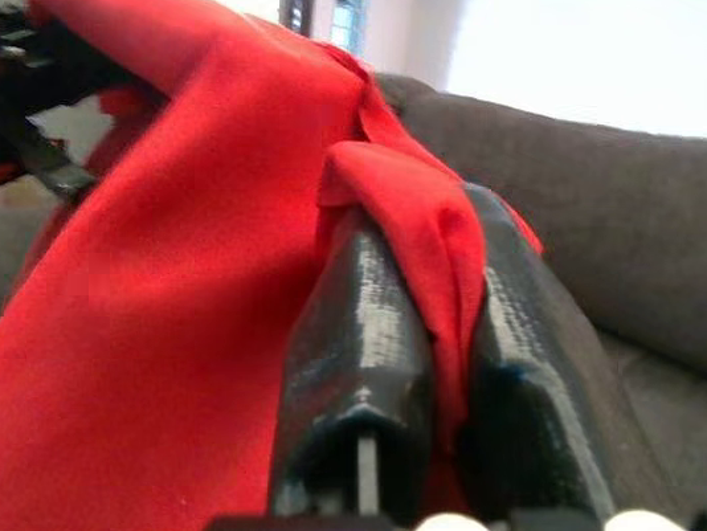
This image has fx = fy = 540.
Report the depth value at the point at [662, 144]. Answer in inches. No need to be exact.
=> 20 inches
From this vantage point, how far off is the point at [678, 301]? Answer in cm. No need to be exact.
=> 47 centimeters
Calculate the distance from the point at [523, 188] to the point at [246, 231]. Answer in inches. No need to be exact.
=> 20 inches
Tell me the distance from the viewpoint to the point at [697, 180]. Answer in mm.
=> 467 millimeters
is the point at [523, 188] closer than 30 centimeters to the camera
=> no
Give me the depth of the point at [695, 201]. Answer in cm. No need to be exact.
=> 46 centimeters
